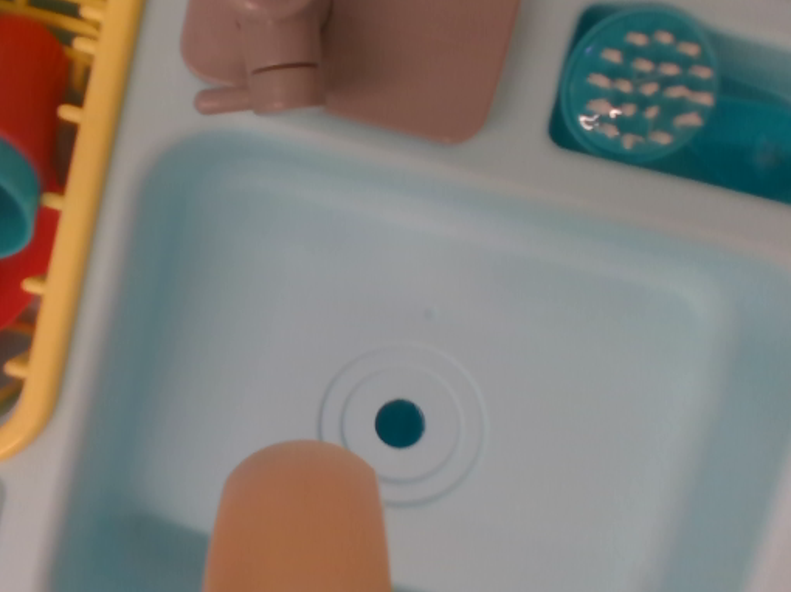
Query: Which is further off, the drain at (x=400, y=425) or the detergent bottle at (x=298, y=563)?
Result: It's the drain.
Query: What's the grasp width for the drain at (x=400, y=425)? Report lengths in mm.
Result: Something like 17 millimeters.
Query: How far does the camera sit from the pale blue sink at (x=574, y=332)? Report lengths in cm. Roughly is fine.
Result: That's 33 centimeters.
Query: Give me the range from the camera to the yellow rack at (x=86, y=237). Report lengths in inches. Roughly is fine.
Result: Estimated at 11 inches.
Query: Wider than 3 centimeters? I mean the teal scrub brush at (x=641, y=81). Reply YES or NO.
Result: YES.
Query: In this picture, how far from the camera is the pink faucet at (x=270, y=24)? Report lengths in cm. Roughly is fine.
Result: 21 centimeters.
